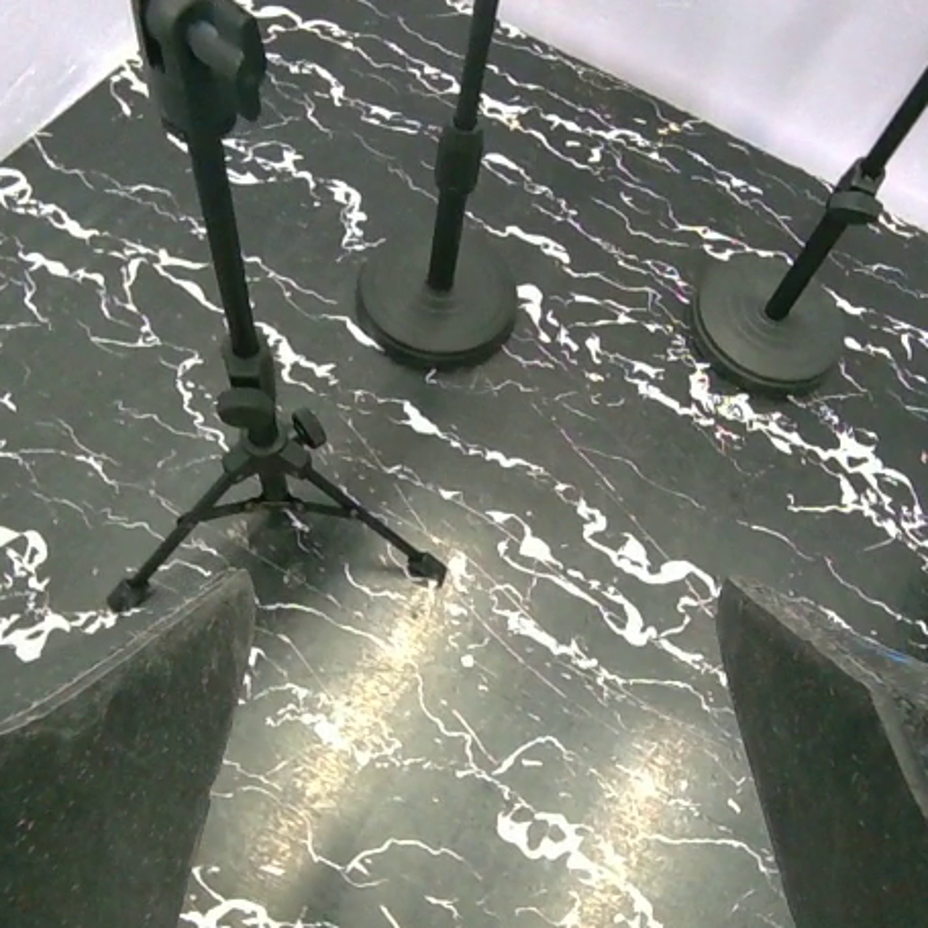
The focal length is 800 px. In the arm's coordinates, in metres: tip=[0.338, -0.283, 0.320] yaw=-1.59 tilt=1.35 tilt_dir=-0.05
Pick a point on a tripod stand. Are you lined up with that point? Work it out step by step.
Tripod stand: pixel (204, 56)
Where the gripper would land if lowered straight down: (400, 794)
Error right in the picture ≈ -0.072 m
Error up in the picture ≈ 0.131 m
Picture right, in the arm's axes = (cos(yaw), sin(yaw)) = (cos(-1.59), sin(-1.59)) = (-0.019, -1.000)
Picture up, in the arm's axes = (-sin(yaw), cos(yaw)) = (1.000, -0.019)
Move = error right · picture right + error up · picture up = -0.072 · (-0.019, -1.000) + 0.131 · (1.000, -0.019) = (0.132, 0.070) m
New position = tip + move = (0.338, -0.283) + (0.132, 0.070) = (0.470, -0.213) m
Length of the move = √(0.132² + 0.070²) = 0.149 m
Lined up (within 0.02 m)? 0.149 ≥ 0.02, so no
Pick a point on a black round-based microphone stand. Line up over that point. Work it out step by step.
Black round-based microphone stand: pixel (443, 315)
Where the gripper would land if lowered straight down: (400, 794)
Error right in the picture ≈ 0.008 m
Error up in the picture ≈ 0.294 m
Picture right, in the arm's axes = (cos(yaw), sin(yaw)) = (cos(-1.59), sin(-1.59)) = (-0.019, -1.000)
Picture up, in the arm's axes = (-sin(yaw), cos(yaw)) = (1.000, -0.019)
Move = error right · picture right + error up · picture up = 0.008 · (-0.019, -1.000) + 0.294 · (1.000, -0.019) = (0.294, -0.014) m
New position = tip + move = (0.338, -0.283) + (0.294, -0.014) = (0.632, -0.297) m
Length of the move = √(0.294² + (-0.014)²) = 0.294 m
Lined up to begin with (within 0.02 m)? 0.294 ≥ 0.02, so no
